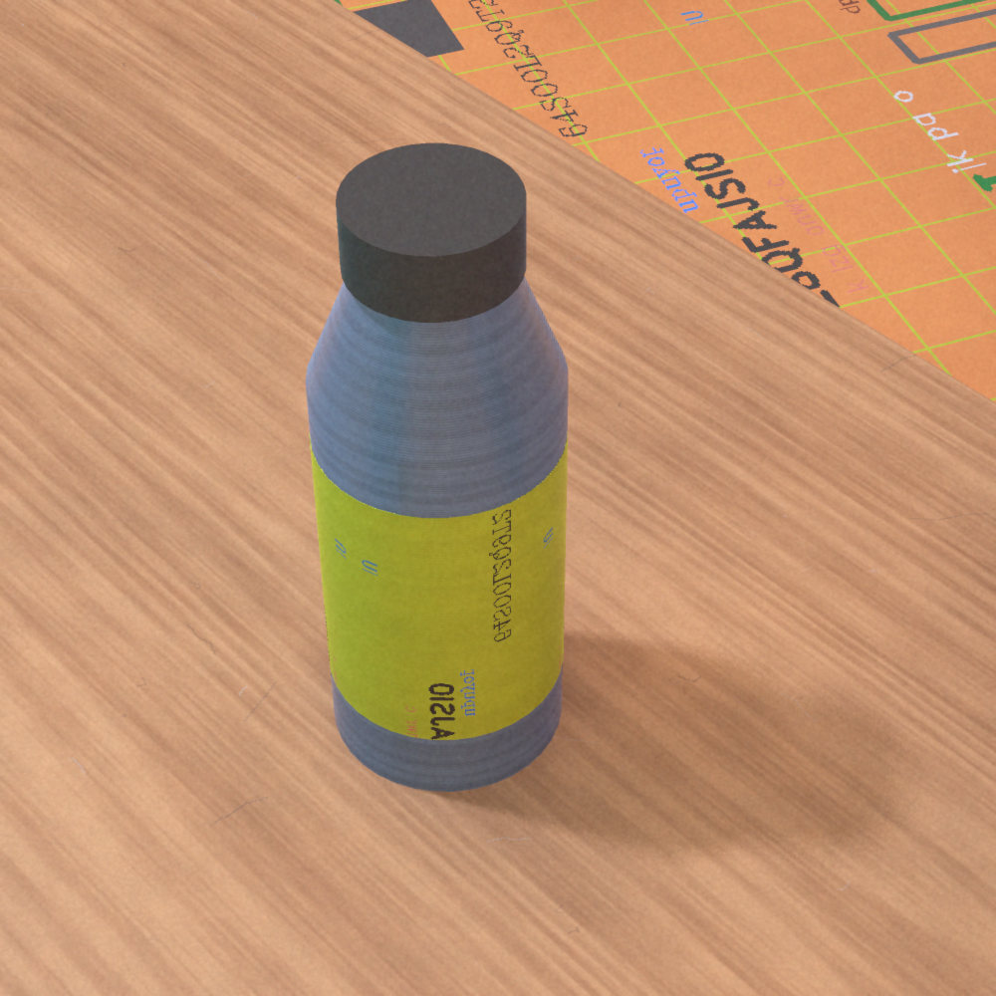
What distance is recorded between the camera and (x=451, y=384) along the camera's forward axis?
35.3 cm

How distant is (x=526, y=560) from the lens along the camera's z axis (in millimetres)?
381

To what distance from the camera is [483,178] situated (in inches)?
13.88

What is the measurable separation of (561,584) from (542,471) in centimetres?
3.5

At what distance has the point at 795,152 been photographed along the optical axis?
0.566 meters

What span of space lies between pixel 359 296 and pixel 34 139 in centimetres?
24.8

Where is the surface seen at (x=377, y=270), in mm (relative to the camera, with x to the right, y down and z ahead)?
(-19, -35, 343)

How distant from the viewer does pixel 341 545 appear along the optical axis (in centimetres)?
38.2

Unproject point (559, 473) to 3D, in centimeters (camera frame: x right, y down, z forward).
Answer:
(1.0, -0.4, 37.9)

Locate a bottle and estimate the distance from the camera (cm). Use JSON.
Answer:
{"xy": [439, 474], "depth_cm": 36.0}

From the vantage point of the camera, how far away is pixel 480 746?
408 millimetres

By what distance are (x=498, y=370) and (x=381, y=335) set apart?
0.019 metres

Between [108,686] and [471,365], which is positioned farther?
[108,686]

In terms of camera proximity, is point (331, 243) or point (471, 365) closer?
point (471, 365)

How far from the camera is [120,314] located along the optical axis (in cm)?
51.9

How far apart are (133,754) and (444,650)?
0.237 feet

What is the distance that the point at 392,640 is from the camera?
0.389 m

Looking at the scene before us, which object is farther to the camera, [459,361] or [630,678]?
[630,678]
